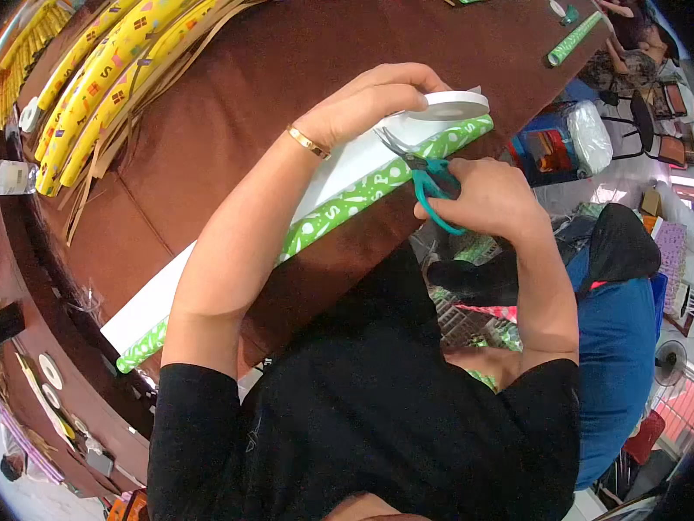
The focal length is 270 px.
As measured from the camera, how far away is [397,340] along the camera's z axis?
395mm

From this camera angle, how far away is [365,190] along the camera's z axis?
28.8 cm

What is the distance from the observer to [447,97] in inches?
6.95

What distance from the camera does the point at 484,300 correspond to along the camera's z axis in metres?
1.197

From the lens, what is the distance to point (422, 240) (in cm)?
113.4

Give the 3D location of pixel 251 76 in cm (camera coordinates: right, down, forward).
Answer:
(-12.2, -24.1, 27.0)

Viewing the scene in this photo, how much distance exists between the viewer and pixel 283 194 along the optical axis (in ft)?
0.701

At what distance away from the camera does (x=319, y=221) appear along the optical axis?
28.9cm

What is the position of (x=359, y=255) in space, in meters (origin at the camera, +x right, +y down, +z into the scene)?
(0.016, -0.006, 0.332)

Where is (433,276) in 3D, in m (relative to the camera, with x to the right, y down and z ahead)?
(0.392, 0.074, 1.155)

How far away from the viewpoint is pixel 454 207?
24.3 cm

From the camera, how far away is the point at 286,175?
0.674 feet
